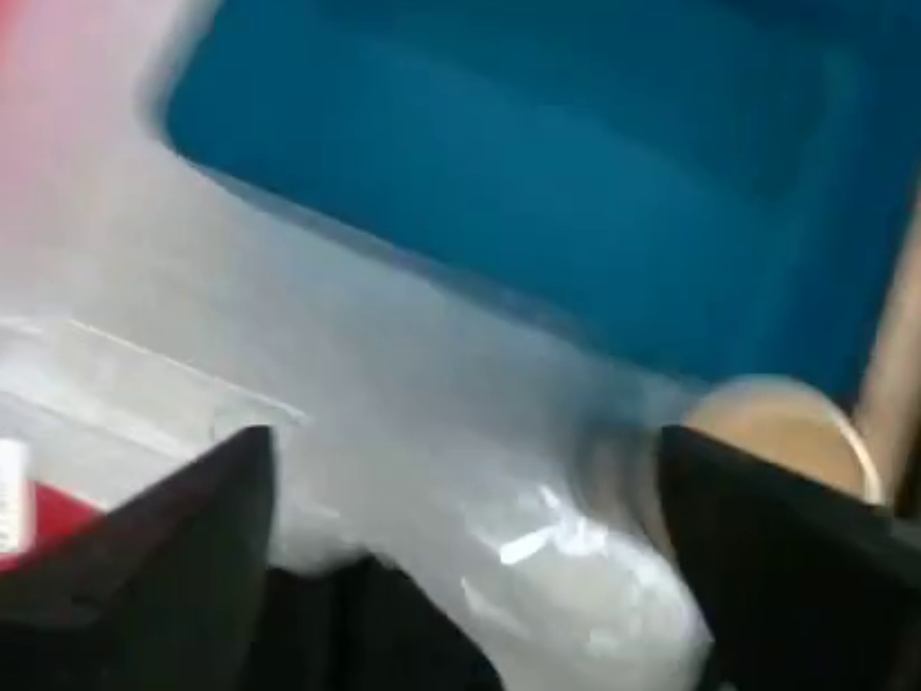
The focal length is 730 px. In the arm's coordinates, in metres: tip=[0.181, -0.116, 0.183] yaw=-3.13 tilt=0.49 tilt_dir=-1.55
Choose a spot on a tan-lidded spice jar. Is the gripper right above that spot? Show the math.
Tan-lidded spice jar: at (772, 439)
Spot straight below the gripper: (438, 433)
Error right in the image ~ 0.088 m
Error up in the image ~ 0.001 m
Image right, in the arm's axes = (cos(yaw), sin(yaw)) = (cos(-3.13), sin(-3.13)) = (-1.000, -0.012)
Image up, in the arm's axes = (-sin(yaw), cos(yaw)) = (0.012, -1.000)
Move = error right * image right + error up * image up = 0.088 * (-1.000, -0.012) + 0.001 * (0.012, -1.000) = (-0.088, -0.002) m
Goal = tip + move = (0.181, -0.116) + (-0.088, -0.002) = (0.093, -0.118) m
Distance to move = sqrt((-0.088)**2 + (-0.002)**2) = 0.088 m
Lined up (within 0.02 m)? 0.088 >= 0.02, so no
